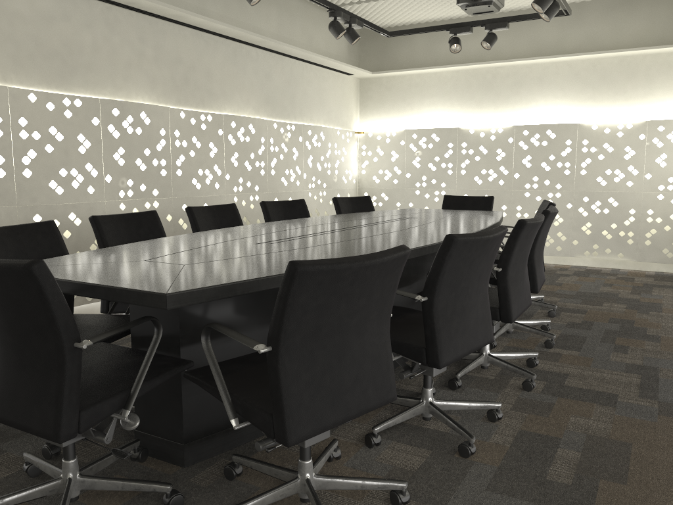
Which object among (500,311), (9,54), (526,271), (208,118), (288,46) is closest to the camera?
(500,311)

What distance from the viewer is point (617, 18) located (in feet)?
18.0

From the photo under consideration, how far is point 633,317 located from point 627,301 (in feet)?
1.66

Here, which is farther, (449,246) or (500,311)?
(500,311)

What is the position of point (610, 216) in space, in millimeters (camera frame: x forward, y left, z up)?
(5574, -2618, 349)

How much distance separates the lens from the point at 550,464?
6.26ft

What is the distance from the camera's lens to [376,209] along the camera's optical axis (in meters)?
6.77

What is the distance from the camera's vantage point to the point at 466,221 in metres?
3.47

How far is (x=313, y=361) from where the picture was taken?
1.41 m

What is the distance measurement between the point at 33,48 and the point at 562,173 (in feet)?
15.3

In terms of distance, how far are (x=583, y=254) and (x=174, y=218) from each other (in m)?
3.92

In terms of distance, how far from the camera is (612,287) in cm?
480

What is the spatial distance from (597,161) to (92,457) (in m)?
5.15

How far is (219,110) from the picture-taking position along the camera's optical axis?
4.76 m

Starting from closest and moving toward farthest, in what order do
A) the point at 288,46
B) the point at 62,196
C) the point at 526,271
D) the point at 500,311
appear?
the point at 500,311 → the point at 526,271 → the point at 62,196 → the point at 288,46

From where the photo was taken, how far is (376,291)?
1510mm

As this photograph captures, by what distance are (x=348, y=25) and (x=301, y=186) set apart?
1.85m

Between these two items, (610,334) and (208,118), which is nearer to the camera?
(610,334)

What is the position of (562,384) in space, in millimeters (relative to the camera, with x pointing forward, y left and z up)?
(2618, -1017, -595)

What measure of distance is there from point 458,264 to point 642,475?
878 mm

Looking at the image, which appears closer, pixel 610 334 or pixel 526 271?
pixel 526 271

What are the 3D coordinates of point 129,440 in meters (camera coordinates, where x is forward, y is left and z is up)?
(2.08, 0.74, -0.67)

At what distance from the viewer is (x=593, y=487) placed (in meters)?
1.77
